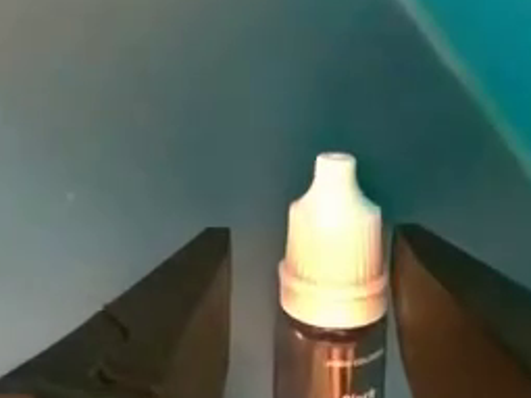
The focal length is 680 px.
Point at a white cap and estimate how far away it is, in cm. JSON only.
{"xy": [330, 269], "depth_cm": 10.1}
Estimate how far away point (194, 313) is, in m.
0.075
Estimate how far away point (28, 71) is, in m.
0.108
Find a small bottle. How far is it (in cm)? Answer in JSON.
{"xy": [330, 332], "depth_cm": 10.2}
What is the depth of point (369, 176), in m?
0.111
